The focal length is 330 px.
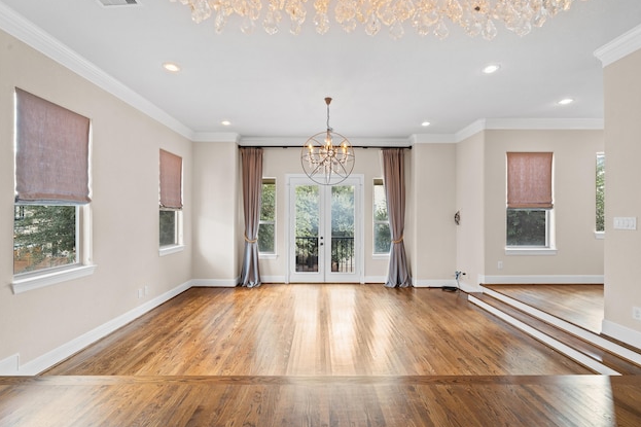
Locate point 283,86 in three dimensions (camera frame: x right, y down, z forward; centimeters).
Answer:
(-44, -149, 384)

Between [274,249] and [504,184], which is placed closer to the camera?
[504,184]

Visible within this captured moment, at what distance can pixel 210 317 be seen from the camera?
4366 mm

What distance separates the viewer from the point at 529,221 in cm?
540

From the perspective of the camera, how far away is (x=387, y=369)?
113 inches

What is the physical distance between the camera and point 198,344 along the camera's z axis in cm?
346

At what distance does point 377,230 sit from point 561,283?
315 centimetres

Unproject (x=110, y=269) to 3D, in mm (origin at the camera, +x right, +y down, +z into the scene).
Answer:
(-2423, 641, 3777)

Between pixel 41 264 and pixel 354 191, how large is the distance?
4.89 meters

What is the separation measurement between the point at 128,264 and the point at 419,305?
410 cm

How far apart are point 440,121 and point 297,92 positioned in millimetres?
2619

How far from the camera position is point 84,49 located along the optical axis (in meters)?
3.04

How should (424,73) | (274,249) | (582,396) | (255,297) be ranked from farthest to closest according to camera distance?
1. (274,249)
2. (255,297)
3. (424,73)
4. (582,396)

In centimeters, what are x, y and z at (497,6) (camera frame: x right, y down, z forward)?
(93, -108, 170)

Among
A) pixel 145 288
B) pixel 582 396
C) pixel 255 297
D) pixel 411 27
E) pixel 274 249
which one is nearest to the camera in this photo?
pixel 582 396

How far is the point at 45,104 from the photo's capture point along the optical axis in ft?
9.49

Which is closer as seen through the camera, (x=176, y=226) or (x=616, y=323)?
(x=616, y=323)

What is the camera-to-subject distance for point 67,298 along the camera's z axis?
3.11 m

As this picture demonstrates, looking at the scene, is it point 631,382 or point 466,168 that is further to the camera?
point 466,168

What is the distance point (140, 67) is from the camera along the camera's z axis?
3.41 metres

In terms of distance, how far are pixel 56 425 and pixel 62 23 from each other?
288 cm

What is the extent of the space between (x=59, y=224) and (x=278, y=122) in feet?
10.8

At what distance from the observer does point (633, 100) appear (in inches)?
111
